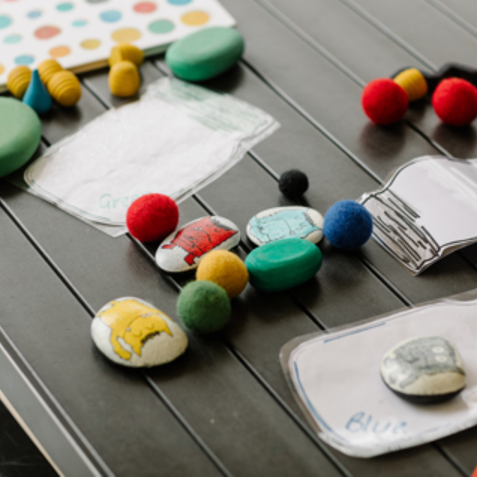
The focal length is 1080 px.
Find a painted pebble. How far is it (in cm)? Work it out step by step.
Position in the image: (137, 333)
Opposite edges: (92, 321), (186, 347)
Span in pixels = √((186 − 92)² + (347 − 321)²) = 98 px
Real span ≈ 4.9 cm
Distance = focal length × real span ÷ span in pixels = 1080 × 4.9 ÷ 98 = 54.0 cm
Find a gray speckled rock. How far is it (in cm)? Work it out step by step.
Position in the image: (423, 369)
Opposite edges: (381, 366), (465, 374)
Span in pixels = √((465 − 381)² + (374 − 366)²) = 84 px
Real span ≈ 4.1 cm
Distance = focal length × real span ÷ span in pixels = 1080 × 4.1 ÷ 84 = 52.7 cm
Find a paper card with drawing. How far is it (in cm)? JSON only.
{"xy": [459, 206], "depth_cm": 62.3}
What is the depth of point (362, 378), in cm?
53.9
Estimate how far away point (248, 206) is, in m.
0.627
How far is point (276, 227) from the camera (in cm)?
60.0
